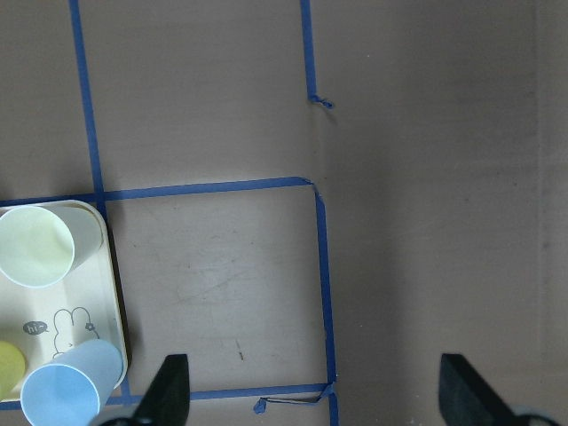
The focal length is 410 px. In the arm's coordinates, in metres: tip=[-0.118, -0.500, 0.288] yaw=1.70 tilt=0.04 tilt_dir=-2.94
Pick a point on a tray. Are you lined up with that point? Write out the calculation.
Tray: at (58, 317)
Going straight down, the gripper lands at: (300, 247)
Error right in the picture: about -0.279 m
Error up in the picture: about -0.077 m
Picture right, in the arm's axes = (cos(yaw), sin(yaw)) = (cos(1.70), sin(1.70)) = (-0.129, 0.992)
Picture up, in the arm's axes = (-sin(yaw), cos(yaw)) = (-0.992, -0.129)
Move = error right * picture right + error up * picture up = -0.279 * (-0.129, 0.992) + (-0.077) * (-0.992, -0.129) = (0.112, -0.267) m
Goal = tip + move = (-0.118, -0.500) + (0.112, -0.267) = (-0.006, -0.767) m
Length of the move = sqrt(0.112^2 + (-0.267)^2) = 0.290 m
Lined up (within 0.02 m)? 0.290 >= 0.02, so no
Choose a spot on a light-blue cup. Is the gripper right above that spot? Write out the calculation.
Light-blue cup: at (66, 392)
Going straight down, the gripper lands at: (300, 247)
Error right in the picture: about -0.257 m
Error up in the picture: about -0.150 m
Picture right, in the arm's axes = (cos(yaw), sin(yaw)) = (cos(1.70), sin(1.70)) = (-0.129, 0.992)
Picture up, in the arm's axes = (-sin(yaw), cos(yaw)) = (-0.992, -0.129)
Move = error right * picture right + error up * picture up = -0.257 * (-0.129, 0.992) + (-0.150) * (-0.992, -0.129) = (0.182, -0.236) m
Goal = tip + move = (-0.118, -0.500) + (0.182, -0.236) = (0.064, -0.736) m
Length of the move = sqrt(0.182^2 + (-0.236)^2) = 0.298 m
Lined up (within 0.02 m)? 0.298 >= 0.02, so no
